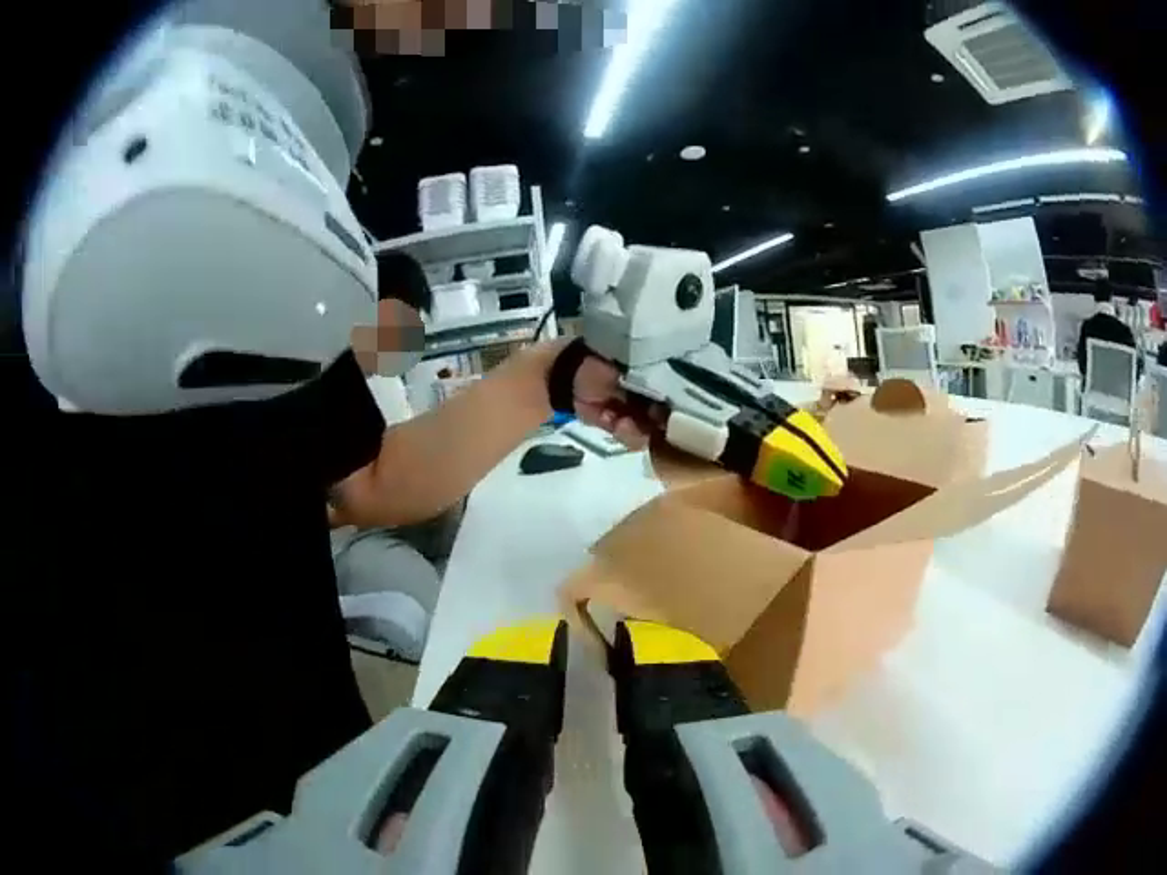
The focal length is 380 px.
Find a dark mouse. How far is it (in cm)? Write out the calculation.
Location: (544, 456)
Opposite edges: (522, 458), (582, 458)
Apparent span = 582 − 522 = 60 px
True span ≈ 9.4 cm
Depth = focal length × true span ÷ apparent span = 380 × 9.4 ÷ 60 = 59.5 cm
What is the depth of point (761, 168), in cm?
264.9
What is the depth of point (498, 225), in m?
1.866
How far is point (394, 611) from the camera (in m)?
0.369
